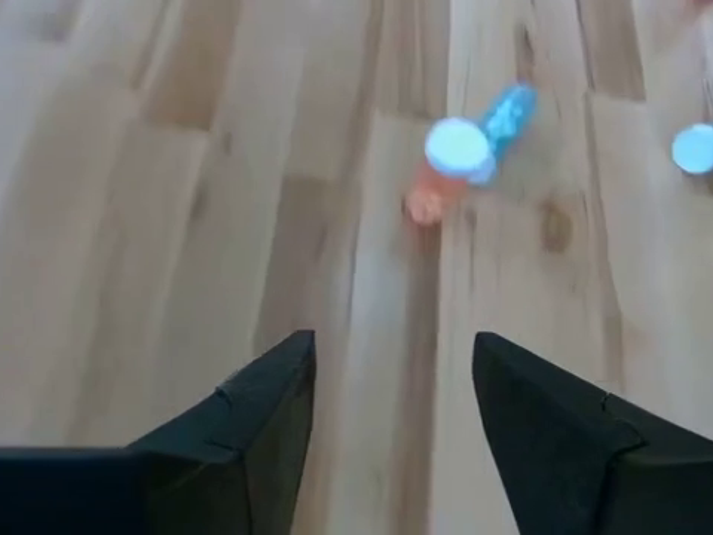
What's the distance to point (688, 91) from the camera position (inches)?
Around 12.5 inches.
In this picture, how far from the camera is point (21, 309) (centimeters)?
22.2 centimeters or so.
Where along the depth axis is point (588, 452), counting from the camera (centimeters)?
Roughly 6.4 centimeters.
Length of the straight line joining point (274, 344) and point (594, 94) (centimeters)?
25.4 centimeters or so.
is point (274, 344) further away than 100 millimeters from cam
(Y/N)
Y
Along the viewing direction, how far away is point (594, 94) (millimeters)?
Its depth is about 306 millimeters.
